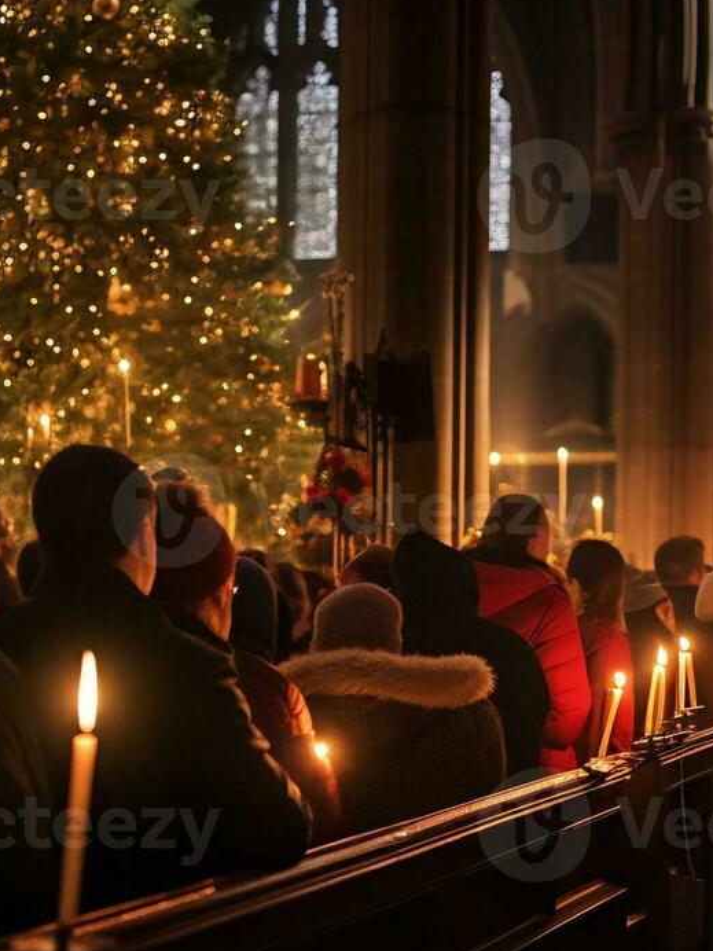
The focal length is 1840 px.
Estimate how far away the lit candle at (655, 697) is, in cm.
390.6
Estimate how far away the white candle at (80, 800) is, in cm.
162.1
